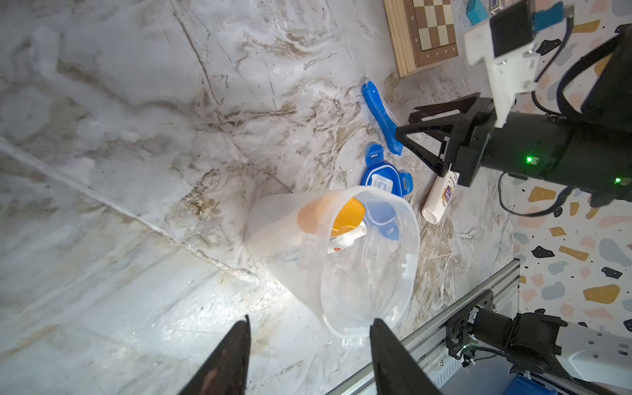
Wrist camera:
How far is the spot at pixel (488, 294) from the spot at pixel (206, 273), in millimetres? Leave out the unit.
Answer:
619
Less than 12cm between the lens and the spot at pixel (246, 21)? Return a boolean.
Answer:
false
